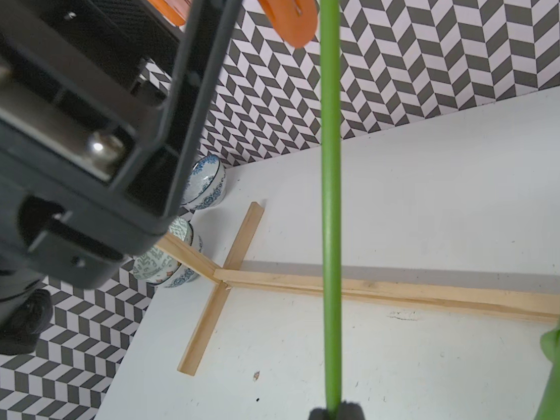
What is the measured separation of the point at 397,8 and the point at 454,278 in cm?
29.5

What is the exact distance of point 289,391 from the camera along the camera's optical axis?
1.237ft

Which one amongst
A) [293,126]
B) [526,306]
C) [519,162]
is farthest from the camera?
[293,126]

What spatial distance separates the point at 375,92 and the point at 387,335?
32.1 cm

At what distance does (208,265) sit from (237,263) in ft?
0.177

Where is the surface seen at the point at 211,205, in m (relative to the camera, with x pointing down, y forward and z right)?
(-0.006, 0.692, -0.130)

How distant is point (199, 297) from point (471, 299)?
16.75 inches

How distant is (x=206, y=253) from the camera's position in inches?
24.48

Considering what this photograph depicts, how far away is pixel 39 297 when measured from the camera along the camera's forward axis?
0.165 metres

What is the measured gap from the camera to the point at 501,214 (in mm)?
341

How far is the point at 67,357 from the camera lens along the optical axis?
0.621 m

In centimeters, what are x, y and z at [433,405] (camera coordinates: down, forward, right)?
(16.4, 28.5, 13.8)

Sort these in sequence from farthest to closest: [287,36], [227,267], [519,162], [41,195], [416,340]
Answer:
[227,267]
[519,162]
[416,340]
[287,36]
[41,195]

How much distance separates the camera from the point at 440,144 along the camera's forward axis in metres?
0.438

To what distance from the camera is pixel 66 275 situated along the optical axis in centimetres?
9.0

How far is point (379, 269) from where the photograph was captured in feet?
1.292

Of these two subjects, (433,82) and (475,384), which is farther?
(433,82)

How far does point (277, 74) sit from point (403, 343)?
1.319 ft

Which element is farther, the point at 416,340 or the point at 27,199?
the point at 416,340

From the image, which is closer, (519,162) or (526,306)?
(526,306)

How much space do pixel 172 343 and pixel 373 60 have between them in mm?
500

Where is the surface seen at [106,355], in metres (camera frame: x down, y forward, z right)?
(0.258, 0.664, -0.324)

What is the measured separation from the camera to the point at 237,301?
511mm
